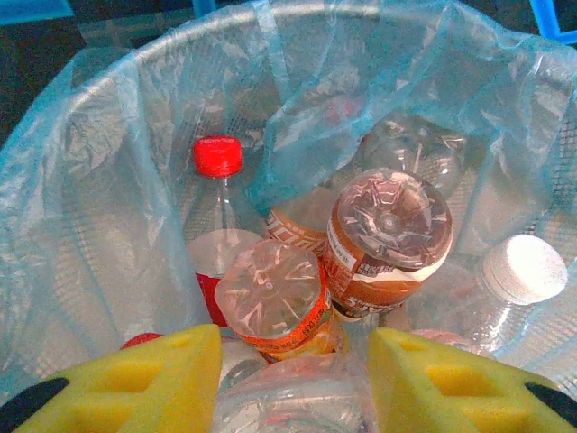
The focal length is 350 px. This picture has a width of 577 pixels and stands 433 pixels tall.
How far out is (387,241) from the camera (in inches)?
6.23

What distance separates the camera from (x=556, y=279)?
0.161 metres

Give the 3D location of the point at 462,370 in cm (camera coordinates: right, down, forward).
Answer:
(3.4, 3.0, 6.8)

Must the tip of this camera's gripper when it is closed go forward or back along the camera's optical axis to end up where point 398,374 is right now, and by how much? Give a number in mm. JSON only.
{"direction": "back", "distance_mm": 25}

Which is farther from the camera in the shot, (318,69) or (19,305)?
(318,69)

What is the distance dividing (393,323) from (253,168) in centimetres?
13.4

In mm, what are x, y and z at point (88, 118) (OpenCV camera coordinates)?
(-87, -43, 152)

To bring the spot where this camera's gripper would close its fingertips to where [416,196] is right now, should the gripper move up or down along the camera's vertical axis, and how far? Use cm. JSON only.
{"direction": "up", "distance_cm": 4.4}

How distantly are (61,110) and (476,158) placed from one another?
20.0 centimetres

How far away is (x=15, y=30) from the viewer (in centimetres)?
25.2

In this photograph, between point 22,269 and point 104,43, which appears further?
point 104,43

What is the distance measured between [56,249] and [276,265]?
0.356ft

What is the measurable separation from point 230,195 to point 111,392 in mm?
184

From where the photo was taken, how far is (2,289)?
0.111 metres

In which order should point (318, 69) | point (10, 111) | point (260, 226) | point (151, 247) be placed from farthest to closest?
point (10, 111) → point (260, 226) → point (318, 69) → point (151, 247)

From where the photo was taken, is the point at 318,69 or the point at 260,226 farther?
the point at 260,226

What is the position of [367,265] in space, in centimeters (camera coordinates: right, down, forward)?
(3.6, 2.3, 16.2)

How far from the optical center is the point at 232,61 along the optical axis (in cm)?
19.6

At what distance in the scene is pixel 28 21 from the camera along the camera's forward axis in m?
0.250

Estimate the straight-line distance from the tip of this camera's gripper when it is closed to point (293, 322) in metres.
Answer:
0.092

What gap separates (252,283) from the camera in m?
0.201

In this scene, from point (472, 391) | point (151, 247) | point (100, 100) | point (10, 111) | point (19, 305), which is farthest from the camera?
point (10, 111)

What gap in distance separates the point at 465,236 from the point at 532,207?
3.6 cm

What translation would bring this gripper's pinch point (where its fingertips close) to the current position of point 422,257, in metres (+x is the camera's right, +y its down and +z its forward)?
(0.059, -0.016, 0.064)

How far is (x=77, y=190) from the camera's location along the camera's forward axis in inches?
5.84

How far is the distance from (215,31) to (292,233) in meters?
0.135

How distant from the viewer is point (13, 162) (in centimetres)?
13.1
